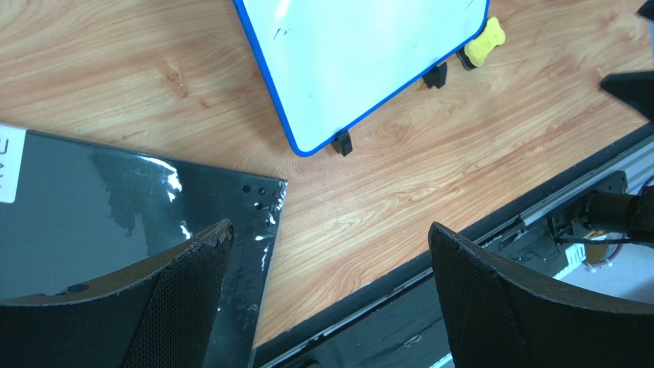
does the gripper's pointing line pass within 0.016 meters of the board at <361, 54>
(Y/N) N
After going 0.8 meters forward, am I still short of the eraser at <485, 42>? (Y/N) N
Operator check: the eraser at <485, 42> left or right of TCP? right
